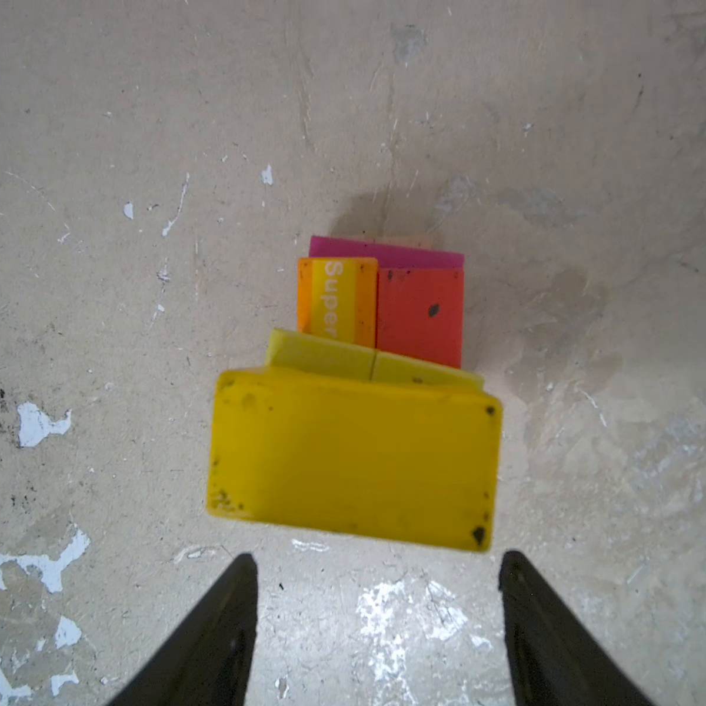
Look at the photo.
Could you work out how the yellow block at column 336, row 454 must move to reach the red block at column 418, row 295, in terms of the camera's left/right, up/down and forward/back? (in cm) Positive means right and down and forward.
2.2, -3.7, 5.6
In the image, which vertical direction moves the gripper away from the orange block at column 336, row 280?
down
Using the orange block at column 336, row 280 as the baseline, is the yellow block at column 336, row 454 farther from the camera or closer to it?
closer
Horizontally in the frame, is the orange block at column 336, row 280 to the right or left of the hand?
left
